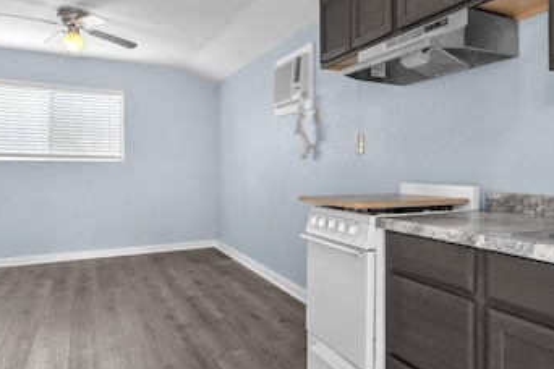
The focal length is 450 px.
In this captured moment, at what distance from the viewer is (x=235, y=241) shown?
5832mm

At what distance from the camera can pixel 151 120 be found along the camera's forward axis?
6.35 meters

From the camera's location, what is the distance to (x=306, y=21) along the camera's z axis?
377 centimetres

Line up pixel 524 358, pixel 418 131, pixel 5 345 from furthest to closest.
pixel 5 345 → pixel 418 131 → pixel 524 358

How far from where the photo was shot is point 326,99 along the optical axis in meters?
3.58

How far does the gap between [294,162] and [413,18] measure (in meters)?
2.38

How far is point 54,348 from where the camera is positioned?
125 inches

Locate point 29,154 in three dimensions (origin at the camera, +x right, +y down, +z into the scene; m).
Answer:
(-2.86, -0.38, 5.86)

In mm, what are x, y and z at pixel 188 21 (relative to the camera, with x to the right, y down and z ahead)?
(-812, -1571, 4449)

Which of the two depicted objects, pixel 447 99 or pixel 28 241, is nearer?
pixel 447 99

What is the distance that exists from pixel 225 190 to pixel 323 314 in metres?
4.25

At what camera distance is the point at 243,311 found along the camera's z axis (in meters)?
3.74

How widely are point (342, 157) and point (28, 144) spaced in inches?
165

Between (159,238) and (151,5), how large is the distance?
3.30 meters

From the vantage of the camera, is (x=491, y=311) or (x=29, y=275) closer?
(x=491, y=311)

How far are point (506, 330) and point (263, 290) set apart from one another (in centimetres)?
328

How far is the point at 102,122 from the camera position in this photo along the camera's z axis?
6.13 m

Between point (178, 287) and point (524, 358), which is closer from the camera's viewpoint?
point (524, 358)

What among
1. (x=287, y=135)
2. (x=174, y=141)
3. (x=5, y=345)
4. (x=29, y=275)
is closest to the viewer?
(x=5, y=345)

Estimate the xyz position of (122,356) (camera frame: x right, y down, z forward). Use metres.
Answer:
(-0.90, 1.03, 2.97)

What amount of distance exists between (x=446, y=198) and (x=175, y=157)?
495cm

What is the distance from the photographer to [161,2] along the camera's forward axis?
3.98 meters

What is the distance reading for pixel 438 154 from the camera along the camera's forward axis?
232cm
